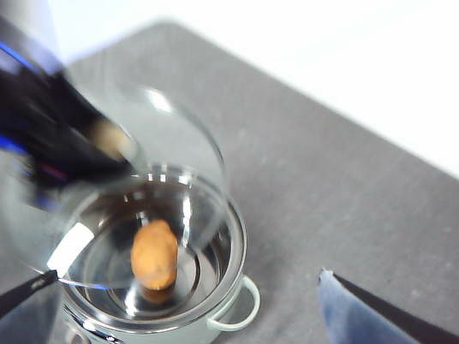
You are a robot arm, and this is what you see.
Operator: Distance the end effector must still advance to draw level with the orange-brown potato @ x=155, y=254? In mm, please. A rough figure will do.
Robot: ~319 millimetres
Operator: which direction should the robot hand go, and how much, to face the pot @ x=169, y=342 straight on
In mm, please. A rough figure will do.
Robot: 24 millimetres left / 226 millimetres down
Operator: depth from camera for the pot @ x=169, y=342
In mm, please. A rough figure will do.
Robot: ~429 millimetres
Operator: how far is the orange-brown potato @ x=155, y=254 off the gripper centerline, left or right? In mm, please. A rough figure will do.
Robot: 45 millimetres left
